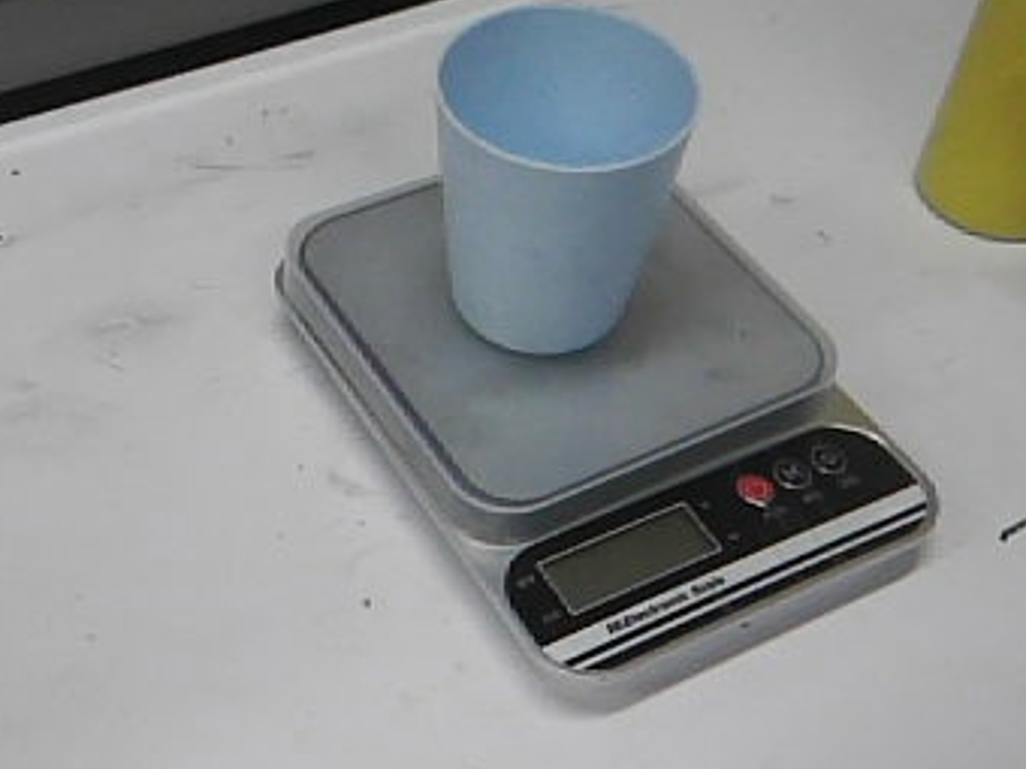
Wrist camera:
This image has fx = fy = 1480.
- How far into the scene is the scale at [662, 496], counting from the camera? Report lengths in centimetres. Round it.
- 46 cm
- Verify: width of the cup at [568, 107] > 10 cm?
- Nope
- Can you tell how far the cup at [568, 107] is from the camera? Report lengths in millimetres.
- 455 mm
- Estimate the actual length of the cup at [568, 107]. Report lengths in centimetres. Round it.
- 10 cm
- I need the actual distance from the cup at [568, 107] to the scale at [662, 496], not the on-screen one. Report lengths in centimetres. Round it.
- 12 cm
